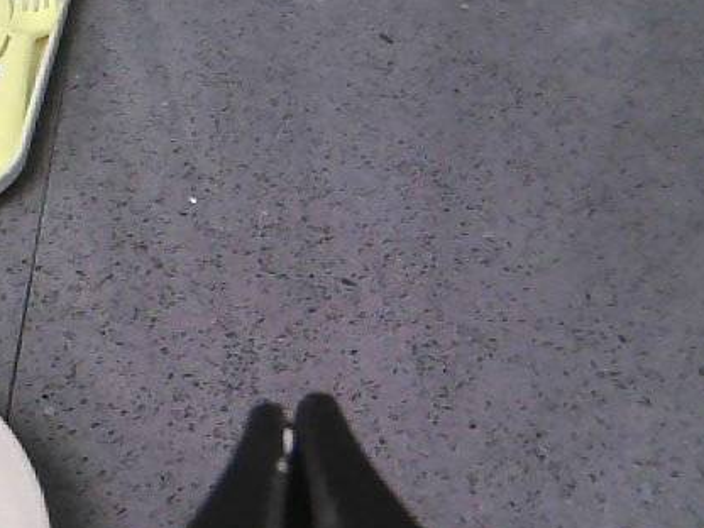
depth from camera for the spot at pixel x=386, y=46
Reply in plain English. 44.6 centimeters or so.
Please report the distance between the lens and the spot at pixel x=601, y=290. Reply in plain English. 33.0 centimeters.
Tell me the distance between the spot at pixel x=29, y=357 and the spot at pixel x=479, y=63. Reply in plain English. approx 26.9 centimeters
